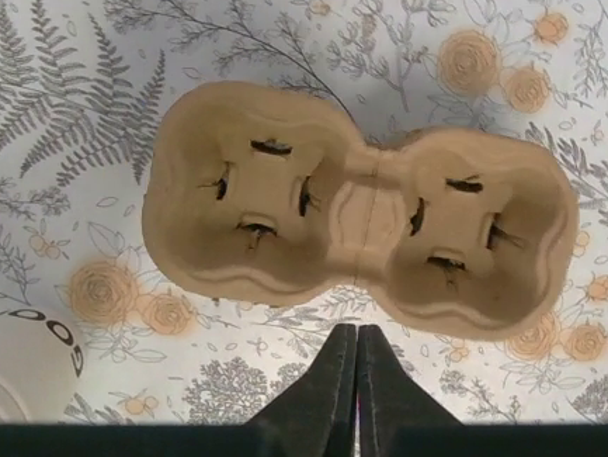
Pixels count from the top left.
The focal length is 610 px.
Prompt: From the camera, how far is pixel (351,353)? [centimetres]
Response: around 12.0 centimetres

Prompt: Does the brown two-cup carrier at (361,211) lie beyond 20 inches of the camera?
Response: no

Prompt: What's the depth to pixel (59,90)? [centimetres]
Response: around 36.5 centimetres

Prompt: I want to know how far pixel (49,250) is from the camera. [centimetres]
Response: around 38.2 centimetres

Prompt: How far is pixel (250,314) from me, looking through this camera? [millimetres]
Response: around 390 millimetres

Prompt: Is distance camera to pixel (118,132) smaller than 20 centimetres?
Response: no

